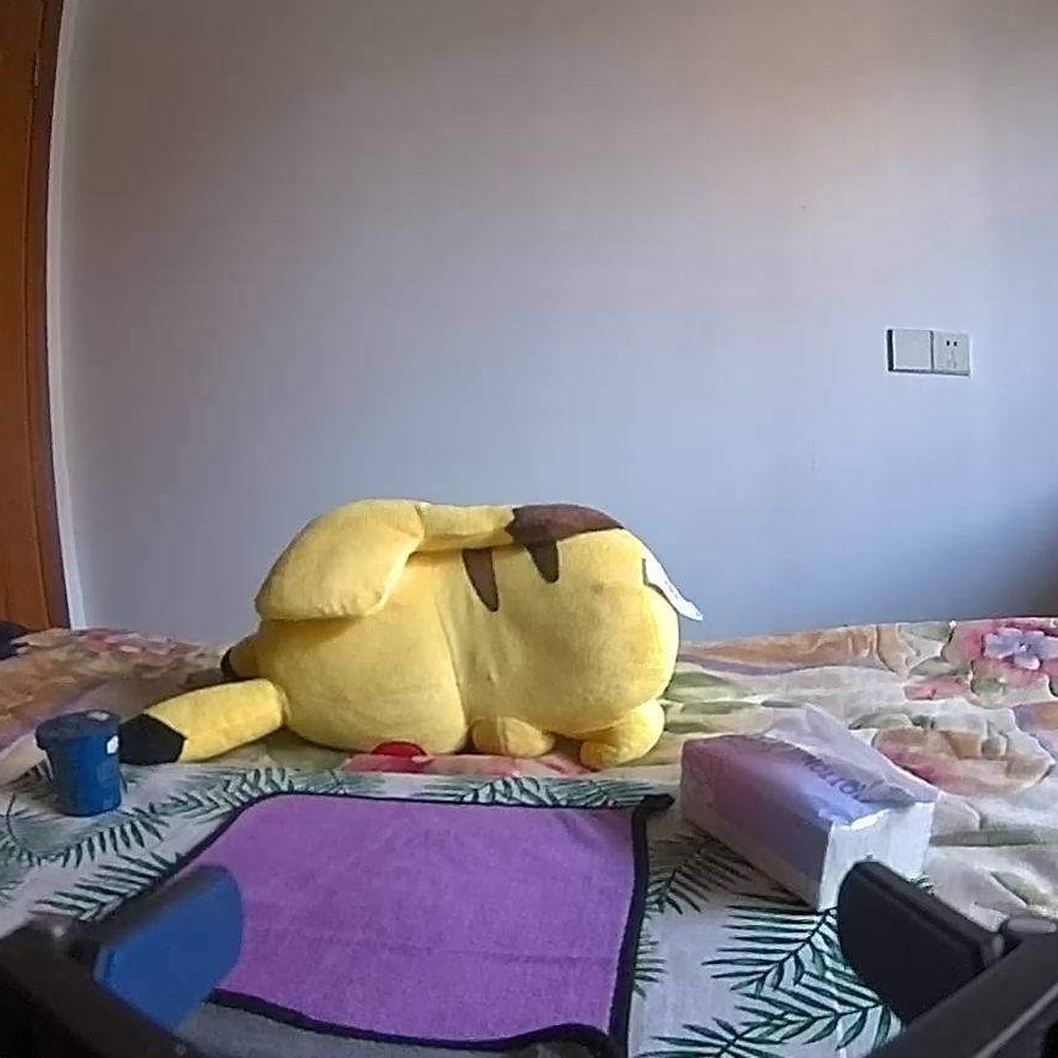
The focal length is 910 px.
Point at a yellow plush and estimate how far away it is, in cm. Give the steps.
Location: (441, 627)
Opposite edges: (408, 741), (410, 501)
Span in pixels = sqrt((410 - 408)^2 + (741 - 501)^2) = 240 px
True span ≈ 21.1 cm
Depth = focal length * true span / span in pixels = 910 * 21.1 / 240 = 80.0 cm
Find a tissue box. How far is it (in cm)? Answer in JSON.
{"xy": [807, 808], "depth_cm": 47.6}
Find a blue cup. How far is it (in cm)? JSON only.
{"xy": [83, 742], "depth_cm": 58.4}
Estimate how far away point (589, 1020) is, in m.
0.383
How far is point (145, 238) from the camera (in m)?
1.720
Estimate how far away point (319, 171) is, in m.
1.635
